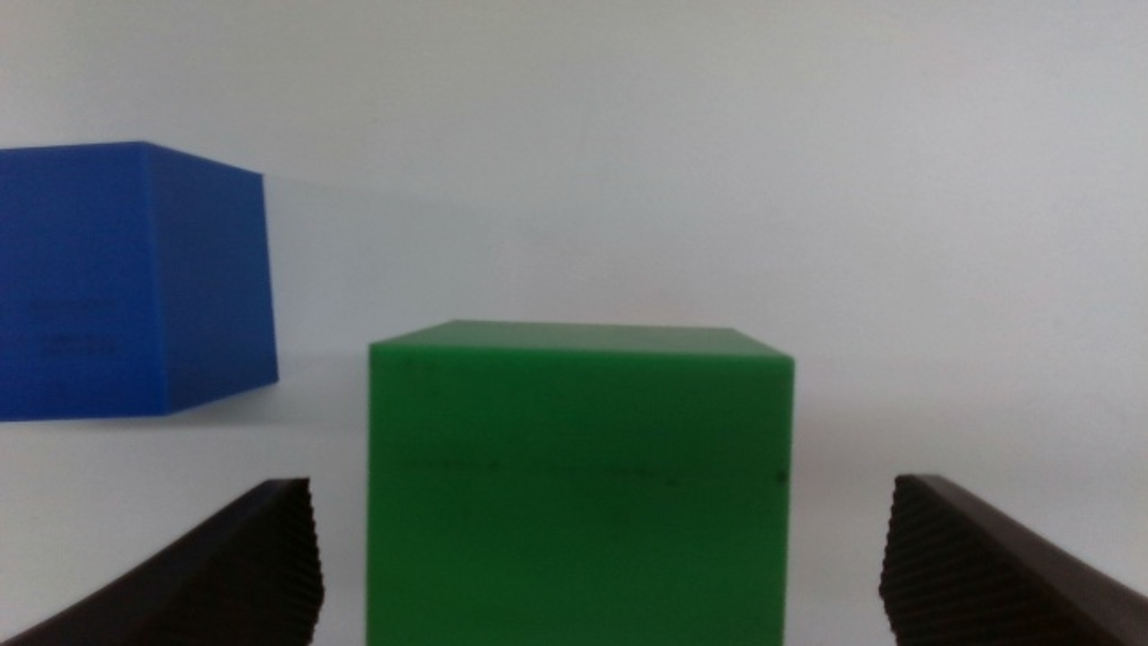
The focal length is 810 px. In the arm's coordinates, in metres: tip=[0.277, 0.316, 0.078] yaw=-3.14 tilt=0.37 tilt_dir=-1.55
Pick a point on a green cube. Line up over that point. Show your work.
Green cube: at (580, 442)
Where the gripper would land: (612, 546)
Offset right in the image ~ -0.005 m
Offset up in the image ~ 0.017 m
Image right, in the arm's axes = (cos(yaw), sin(yaw)) = (cos(-3.14), sin(-3.14)) = (-1.000, -0.002)
Image up, in the arm's axes = (-sin(yaw), cos(yaw)) = (0.002, -1.000)
Move = offset right * image right + offset up * image up = -0.005 * (-1.000, -0.002) + 0.017 * (0.002, -1.000) = (0.005, -0.017) m
Goal = tip + move = (0.277, 0.316) + (0.005, -0.017) = (0.282, 0.299) m
Length of the move = sqrt(0.005**2 + (-0.017)**2) = 0.018 m
Lined up already (within 0.02 m)? 0.018 < 0.02, so yes
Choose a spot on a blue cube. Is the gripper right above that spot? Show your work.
Blue cube: at (137, 325)
Where the gripper would land: (612, 546)
Offset right in the image ~ -0.084 m
Offset up in the image ~ 0.033 m
Image right, in the arm's axes = (cos(yaw), sin(yaw)) = (cos(-3.14), sin(-3.14)) = (-1.000, -0.002)
Image up, in the arm's axes = (-sin(yaw), cos(yaw)) = (0.002, -1.000)
Move = offset right * image right + offset up * image up = -0.084 * (-1.000, -0.002) + 0.033 * (0.002, -1.000) = (0.084, -0.033) m
Goal = tip + move = (0.277, 0.316) + (0.084, -0.033) = (0.361, 0.283) m
Length of the move = sqrt(0.084**2 + (-0.033)**2) = 0.090 m
Lined up (within 0.02 m)? 0.090 >= 0.02, so no
